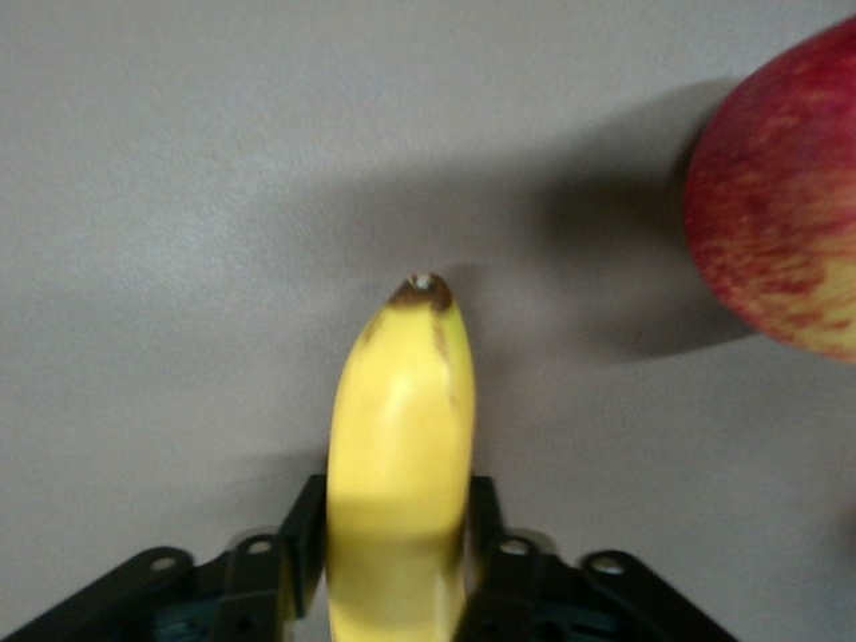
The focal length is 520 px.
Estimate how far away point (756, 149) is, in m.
0.10
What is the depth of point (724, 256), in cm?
10.9
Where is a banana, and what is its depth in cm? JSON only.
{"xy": [405, 395], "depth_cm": 13.0}
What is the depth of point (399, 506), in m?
0.13
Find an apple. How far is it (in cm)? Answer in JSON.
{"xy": [771, 174], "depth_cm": 9.3}
